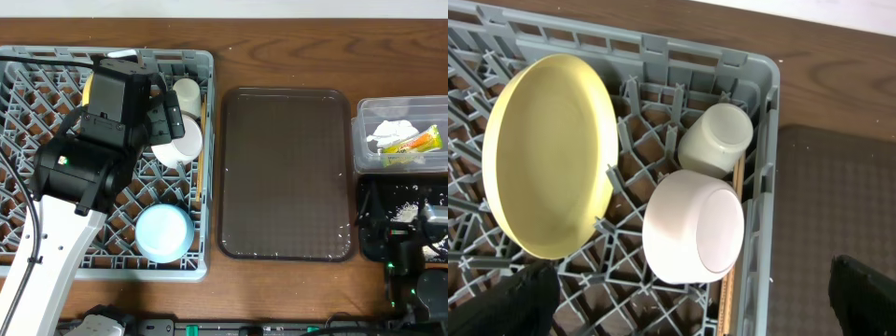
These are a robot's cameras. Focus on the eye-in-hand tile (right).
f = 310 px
How far does the hand have to reach forward to get level with the upright yellow plate @ [551, 155] in cm? Digits only.
Answer:
19.5
Is the pointing axis of your fingers within 5 cm of the rack @ [766, 97]?
Answer:
no
how far ahead of the gripper tips is the rack @ [766, 97] along its axis
(in cm) Digits only.
Answer:
29.0
distance from fingertips to the tipped cup @ [693, 226] in cm? Digits only.
Answer:
17.7
what sideways move puts the gripper in line with the upright yellow plate @ [551, 155] in cm? Digits only. Count left as positive.
Answer:
+13.1
